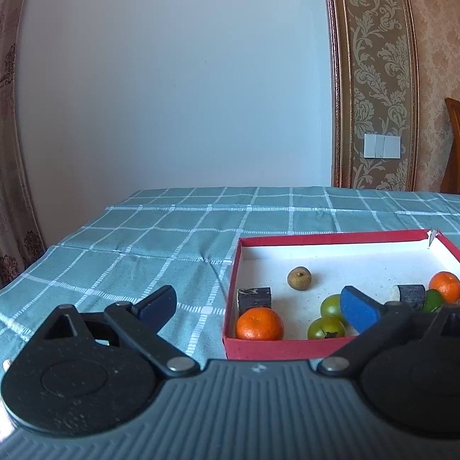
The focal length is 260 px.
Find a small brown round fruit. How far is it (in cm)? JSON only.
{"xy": [298, 278], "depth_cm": 30.0}
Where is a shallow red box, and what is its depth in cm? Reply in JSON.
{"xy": [369, 261], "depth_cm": 36.0}
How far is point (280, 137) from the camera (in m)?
0.887
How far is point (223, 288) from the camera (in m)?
0.327
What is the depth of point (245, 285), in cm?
32.8
